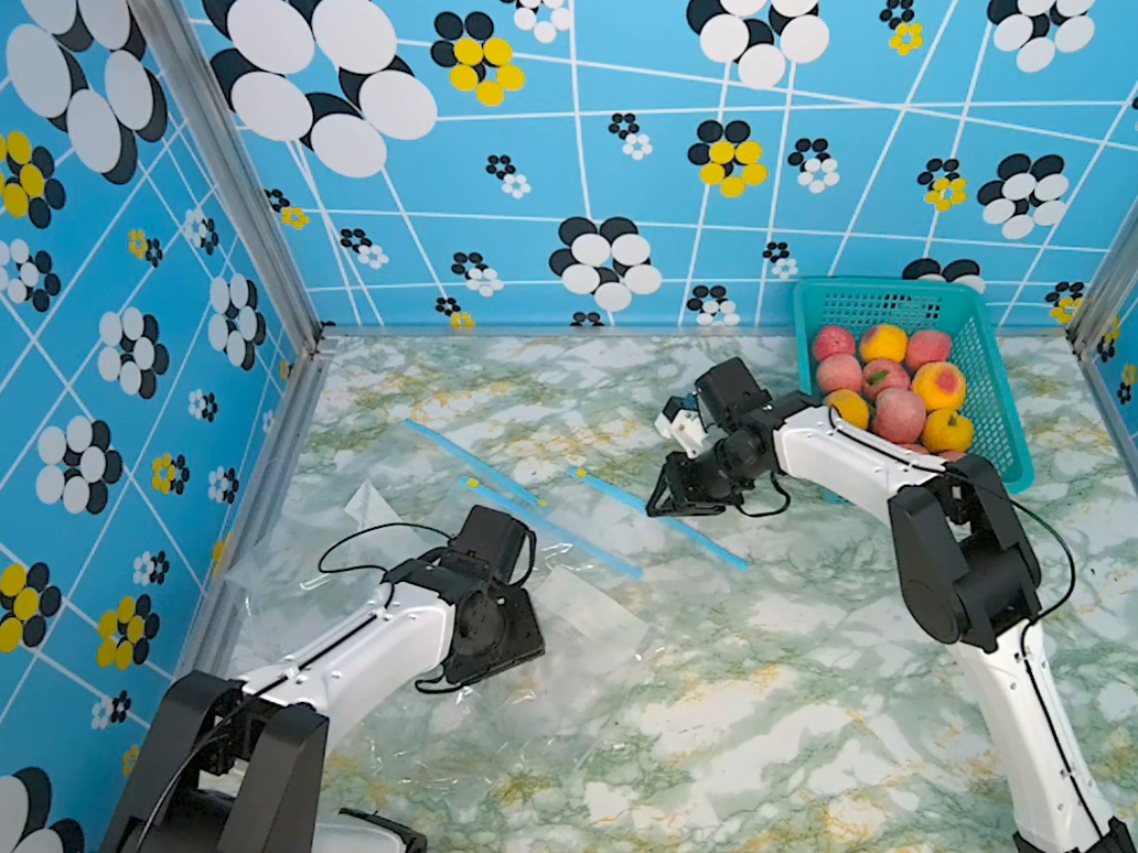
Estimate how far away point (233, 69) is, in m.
0.945
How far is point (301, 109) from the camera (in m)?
0.989
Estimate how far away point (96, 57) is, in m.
0.807
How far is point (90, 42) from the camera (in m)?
0.798
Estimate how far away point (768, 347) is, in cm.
121.4
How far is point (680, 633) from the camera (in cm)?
92.7
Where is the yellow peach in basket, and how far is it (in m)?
(887, 342), 1.139 m
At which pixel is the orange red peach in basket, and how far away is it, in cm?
(940, 385), 107.8 cm
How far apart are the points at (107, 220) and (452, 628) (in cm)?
57.5
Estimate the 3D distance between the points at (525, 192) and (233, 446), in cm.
52.4
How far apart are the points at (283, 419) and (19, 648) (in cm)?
50.5
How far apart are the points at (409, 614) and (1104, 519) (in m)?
0.855
